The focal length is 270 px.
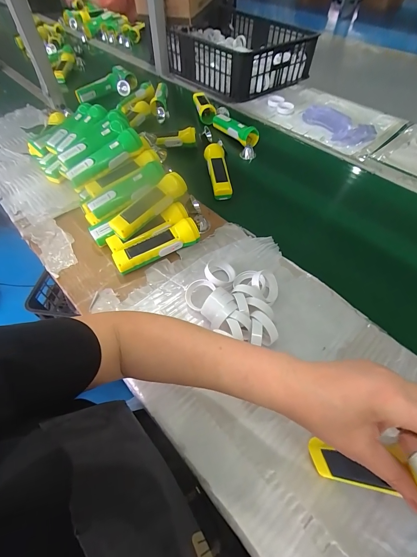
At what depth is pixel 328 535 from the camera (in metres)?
0.291

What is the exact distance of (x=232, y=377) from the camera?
0.831 feet

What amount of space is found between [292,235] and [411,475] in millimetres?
481

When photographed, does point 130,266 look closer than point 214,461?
No

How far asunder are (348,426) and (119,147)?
0.572 m

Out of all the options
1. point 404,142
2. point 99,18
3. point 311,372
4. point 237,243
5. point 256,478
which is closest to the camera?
point 311,372

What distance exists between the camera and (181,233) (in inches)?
20.09

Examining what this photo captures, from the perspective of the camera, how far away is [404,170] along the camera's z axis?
0.682 m

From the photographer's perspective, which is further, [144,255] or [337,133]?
[337,133]

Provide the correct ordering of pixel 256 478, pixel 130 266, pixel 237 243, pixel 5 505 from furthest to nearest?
pixel 237 243, pixel 130 266, pixel 256 478, pixel 5 505

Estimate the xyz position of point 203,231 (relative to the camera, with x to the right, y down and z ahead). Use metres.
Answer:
(-0.010, -0.098, 0.567)

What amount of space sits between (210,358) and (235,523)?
199 mm

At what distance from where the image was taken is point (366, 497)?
12.17 inches

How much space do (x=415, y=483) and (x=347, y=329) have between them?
0.241 m

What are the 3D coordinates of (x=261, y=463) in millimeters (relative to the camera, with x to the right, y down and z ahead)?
(64, 225, 328)

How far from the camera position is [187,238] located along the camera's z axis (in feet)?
1.679

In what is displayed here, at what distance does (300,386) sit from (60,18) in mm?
1904

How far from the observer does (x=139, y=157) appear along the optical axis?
1.864ft

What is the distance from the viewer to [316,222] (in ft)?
2.038

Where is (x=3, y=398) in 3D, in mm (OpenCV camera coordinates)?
(-131, 77, 173)

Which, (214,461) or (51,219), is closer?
(214,461)

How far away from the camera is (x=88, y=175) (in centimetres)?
55.5

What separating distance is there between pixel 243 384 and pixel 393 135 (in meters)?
0.902
